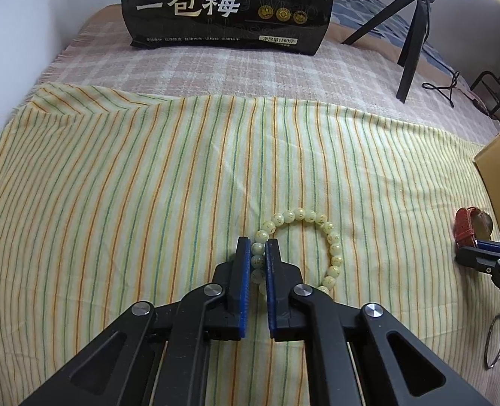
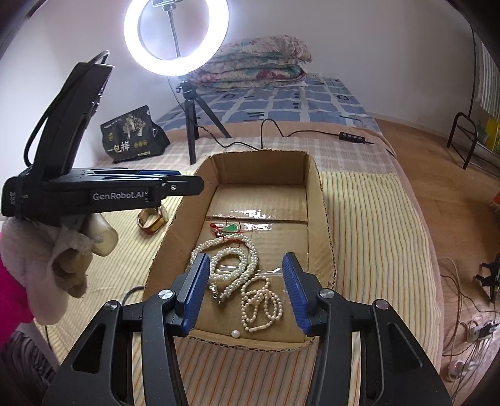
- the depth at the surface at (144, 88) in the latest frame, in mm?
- 738 mm
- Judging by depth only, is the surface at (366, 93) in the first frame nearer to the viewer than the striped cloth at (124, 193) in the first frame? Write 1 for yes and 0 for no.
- 0
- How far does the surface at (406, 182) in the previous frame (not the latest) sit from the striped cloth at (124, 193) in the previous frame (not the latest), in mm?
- 216 mm
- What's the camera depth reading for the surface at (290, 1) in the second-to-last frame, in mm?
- 175 mm
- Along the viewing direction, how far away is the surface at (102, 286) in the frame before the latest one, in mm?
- 104 mm
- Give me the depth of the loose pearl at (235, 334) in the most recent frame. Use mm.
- 169 mm
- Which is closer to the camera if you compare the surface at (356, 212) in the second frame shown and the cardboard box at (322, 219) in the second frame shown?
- The cardboard box at (322, 219) in the second frame shown
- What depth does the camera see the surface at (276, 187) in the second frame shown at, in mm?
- 315 mm
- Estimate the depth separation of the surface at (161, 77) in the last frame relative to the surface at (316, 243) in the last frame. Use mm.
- 607 mm
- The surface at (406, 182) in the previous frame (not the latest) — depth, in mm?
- 166 mm
